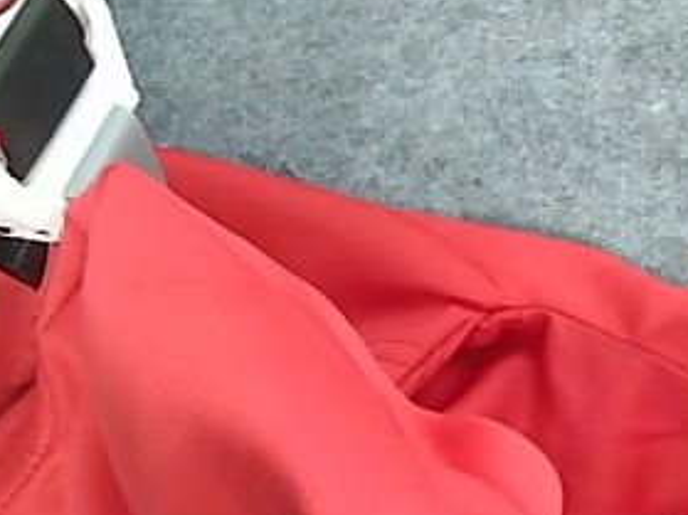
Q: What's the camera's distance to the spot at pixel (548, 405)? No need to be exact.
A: ~238 millimetres.
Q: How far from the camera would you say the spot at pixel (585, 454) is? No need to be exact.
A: ~233 millimetres.
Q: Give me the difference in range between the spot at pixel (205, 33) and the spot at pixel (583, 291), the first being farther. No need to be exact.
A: ~88 millimetres.
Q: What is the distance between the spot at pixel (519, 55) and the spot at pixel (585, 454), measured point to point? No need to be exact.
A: ~122 millimetres.
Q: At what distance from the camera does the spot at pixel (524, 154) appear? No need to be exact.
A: ~296 millimetres.
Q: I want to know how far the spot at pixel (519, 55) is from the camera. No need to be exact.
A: ~307 millimetres.
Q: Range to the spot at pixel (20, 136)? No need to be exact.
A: ~212 millimetres.
